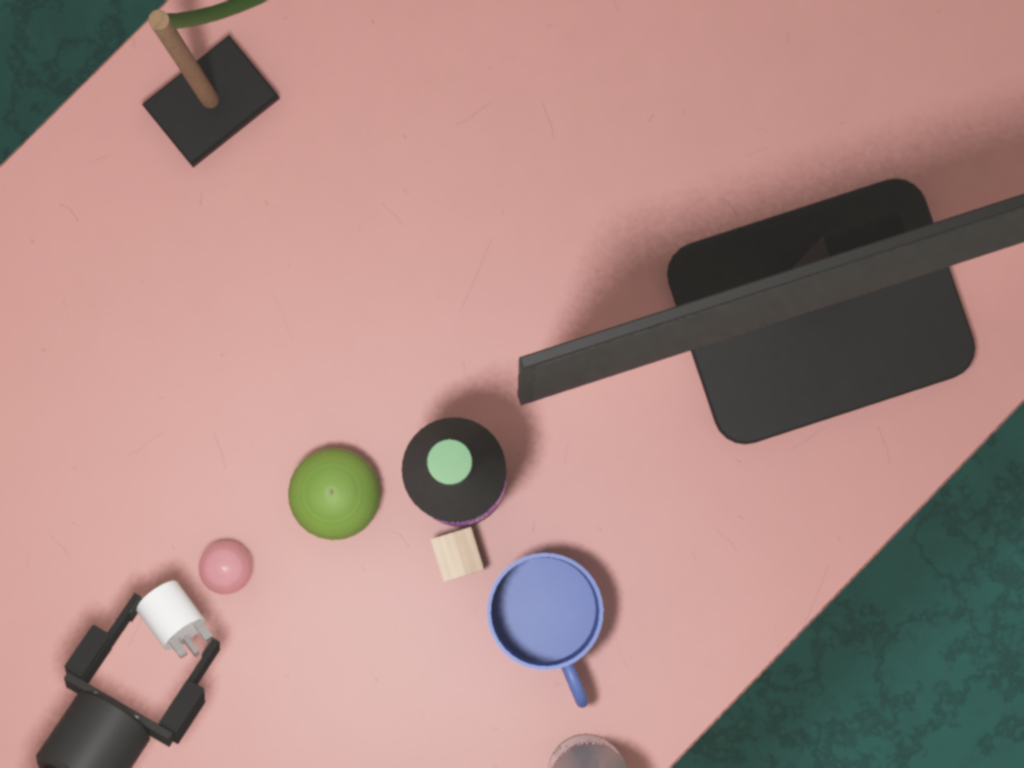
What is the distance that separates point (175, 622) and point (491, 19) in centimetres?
56.4

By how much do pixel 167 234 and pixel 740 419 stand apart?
489 mm

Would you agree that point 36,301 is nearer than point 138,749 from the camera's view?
No

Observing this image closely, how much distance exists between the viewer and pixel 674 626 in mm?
1817

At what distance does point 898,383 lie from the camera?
5.982 feet

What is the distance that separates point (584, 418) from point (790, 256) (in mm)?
212

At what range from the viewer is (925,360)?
5.987 ft

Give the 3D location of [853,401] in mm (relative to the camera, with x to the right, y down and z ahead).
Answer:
(275, 14, 1822)

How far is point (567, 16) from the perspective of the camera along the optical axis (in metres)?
1.858

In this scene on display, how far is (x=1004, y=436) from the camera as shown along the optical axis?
8.955 feet

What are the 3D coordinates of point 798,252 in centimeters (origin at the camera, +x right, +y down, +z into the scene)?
(23.2, -10.6, 183.2)

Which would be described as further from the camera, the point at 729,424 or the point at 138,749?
the point at 729,424

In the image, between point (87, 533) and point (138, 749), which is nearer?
point (138, 749)

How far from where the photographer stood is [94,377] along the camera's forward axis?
72.19 inches

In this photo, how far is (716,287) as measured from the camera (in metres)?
1.830

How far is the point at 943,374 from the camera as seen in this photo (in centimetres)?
182.4

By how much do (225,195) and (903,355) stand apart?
56.5 cm
